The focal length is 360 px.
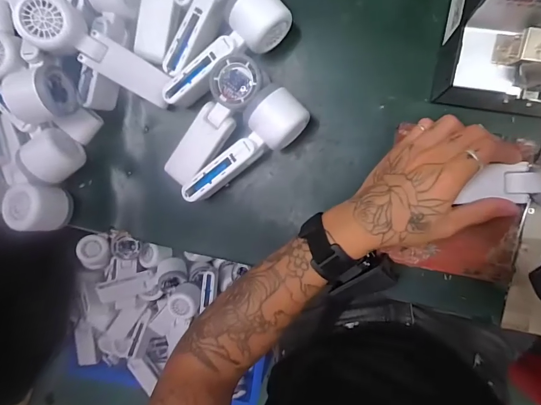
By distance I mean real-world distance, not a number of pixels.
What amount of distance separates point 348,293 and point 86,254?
508 millimetres

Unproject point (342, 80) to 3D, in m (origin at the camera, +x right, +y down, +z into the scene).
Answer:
(0.083, -0.141, 0.405)

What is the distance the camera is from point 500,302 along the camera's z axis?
1.261ft

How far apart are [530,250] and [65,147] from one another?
551mm

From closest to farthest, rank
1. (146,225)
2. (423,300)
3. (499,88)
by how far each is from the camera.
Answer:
(499,88) < (423,300) < (146,225)

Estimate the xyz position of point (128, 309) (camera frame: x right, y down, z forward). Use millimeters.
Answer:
(-288, 218, 756)

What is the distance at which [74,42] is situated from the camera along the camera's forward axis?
39.0cm

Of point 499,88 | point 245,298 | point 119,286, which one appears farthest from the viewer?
point 119,286

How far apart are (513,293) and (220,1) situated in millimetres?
453

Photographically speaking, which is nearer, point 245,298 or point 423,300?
point 245,298

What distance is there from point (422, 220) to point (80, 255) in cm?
65.0

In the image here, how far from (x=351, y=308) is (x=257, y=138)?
313 mm

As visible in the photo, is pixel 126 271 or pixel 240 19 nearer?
pixel 240 19

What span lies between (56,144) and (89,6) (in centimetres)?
16.8

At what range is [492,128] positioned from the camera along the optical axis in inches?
14.74

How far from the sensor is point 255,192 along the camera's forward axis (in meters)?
0.44

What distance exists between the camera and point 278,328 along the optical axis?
1.215 ft

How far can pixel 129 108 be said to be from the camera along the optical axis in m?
0.46

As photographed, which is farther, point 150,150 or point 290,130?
point 150,150

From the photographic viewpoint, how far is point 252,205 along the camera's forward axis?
1.452 ft

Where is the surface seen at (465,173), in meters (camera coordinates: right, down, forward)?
(0.163, -0.025, 0.291)

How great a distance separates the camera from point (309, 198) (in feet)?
1.38

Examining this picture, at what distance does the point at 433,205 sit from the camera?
0.975 feet
